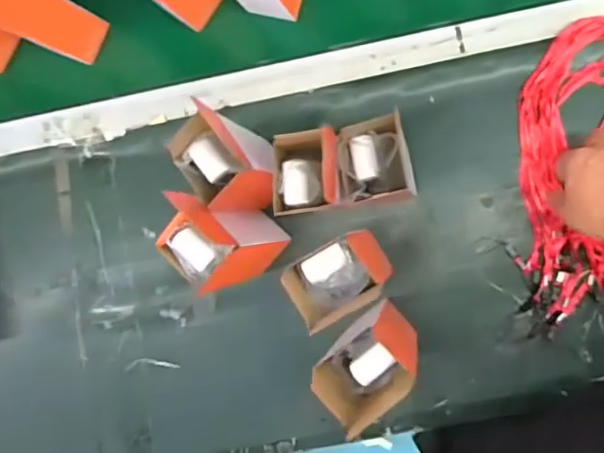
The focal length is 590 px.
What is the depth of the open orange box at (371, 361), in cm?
58.4
